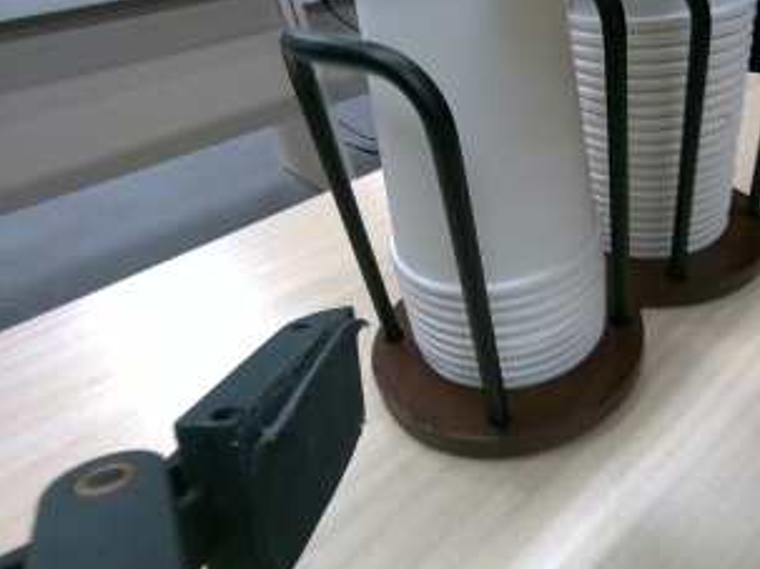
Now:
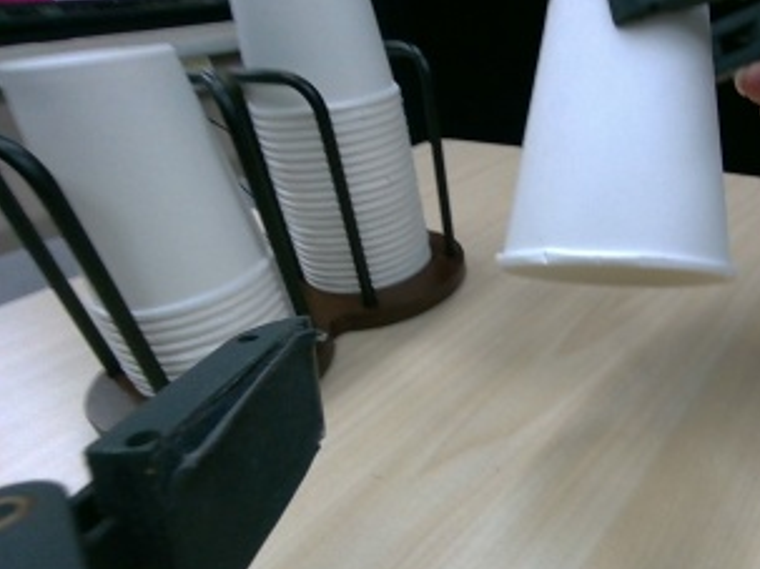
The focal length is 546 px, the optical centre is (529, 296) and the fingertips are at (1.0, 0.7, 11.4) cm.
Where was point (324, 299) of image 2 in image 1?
[632, 267]
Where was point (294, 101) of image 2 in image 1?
[669, 6]
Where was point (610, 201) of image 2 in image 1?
out of view
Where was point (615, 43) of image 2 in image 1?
out of view
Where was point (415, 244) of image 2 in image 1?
[726, 201]
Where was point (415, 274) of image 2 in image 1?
[718, 239]
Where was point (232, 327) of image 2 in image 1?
[567, 309]
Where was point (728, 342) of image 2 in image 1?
out of view
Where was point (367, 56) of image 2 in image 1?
out of view
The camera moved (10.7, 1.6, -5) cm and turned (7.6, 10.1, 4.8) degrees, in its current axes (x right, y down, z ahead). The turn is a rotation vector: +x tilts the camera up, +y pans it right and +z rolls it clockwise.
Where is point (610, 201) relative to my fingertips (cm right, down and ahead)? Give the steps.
Same point in image 1: out of view, so can't triangulate
Depth ≈ 14.9 cm
Right of the camera = (x − centre x) × depth / focal length = (610 − 529) × 14.9 / 546 = 2.2 cm
Down from the camera = (y − centre y) × depth / focal length = (201 − 296) × 14.9 / 546 = -2.6 cm
From the fingertips = (right, down, depth) − fingertips = (2.2, -2.6, 14.9) − (1.0, 0.7, 11.4) = (1.2, -3.3, 3.5) cm
Is that point where the fingertips would close? no
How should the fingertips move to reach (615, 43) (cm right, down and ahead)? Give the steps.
Same point in image 1: out of view, so can't triangulate
Depth ≈ 15.4 cm
Right of the camera = (x − centre x) × depth / focal length = (615 − 529) × 15.4 / 546 = 2.4 cm
Down from the camera = (y − centre y) × depth / focal length = (43 − 296) × 15.4 / 546 = -7.1 cm
From the fingertips = (right, down, depth) − fingertips = (2.4, -7.1, 15.4) − (1.0, 0.7, 11.4) = (1.4, -7.8, 4.0) cm
Is that point where the fingertips would close? no
